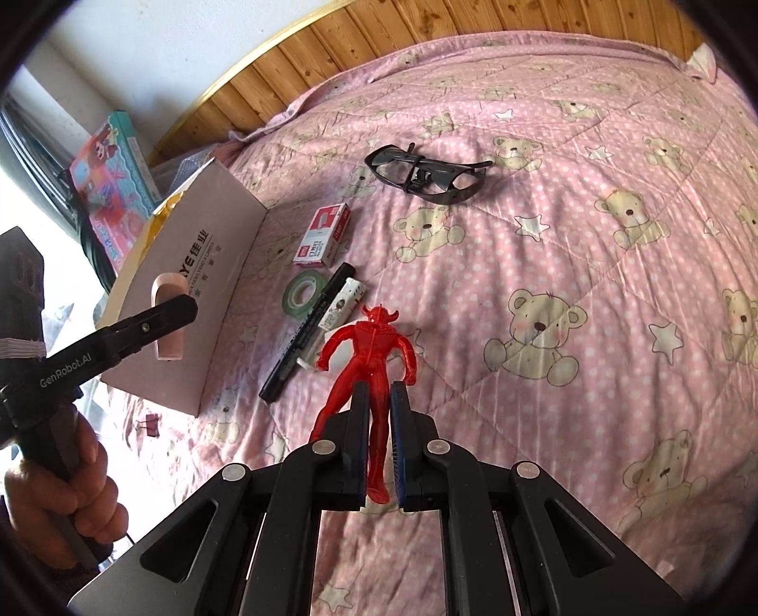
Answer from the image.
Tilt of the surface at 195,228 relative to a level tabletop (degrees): 88°
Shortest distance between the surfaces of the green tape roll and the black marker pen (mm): 11 millimetres
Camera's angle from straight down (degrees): 39°
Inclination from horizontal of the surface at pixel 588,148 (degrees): 0°
